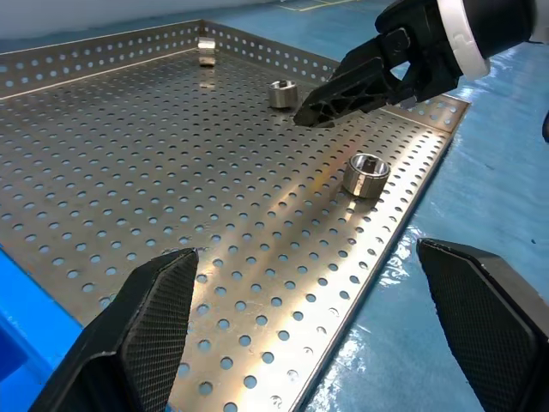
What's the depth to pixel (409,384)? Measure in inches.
6.7 in.
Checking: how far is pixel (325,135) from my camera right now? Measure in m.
0.342 m.
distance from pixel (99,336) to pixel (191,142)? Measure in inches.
10.3 in.
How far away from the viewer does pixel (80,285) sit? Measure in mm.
187 mm.
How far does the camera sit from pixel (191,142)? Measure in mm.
306 mm.
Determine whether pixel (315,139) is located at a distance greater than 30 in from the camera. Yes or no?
No.
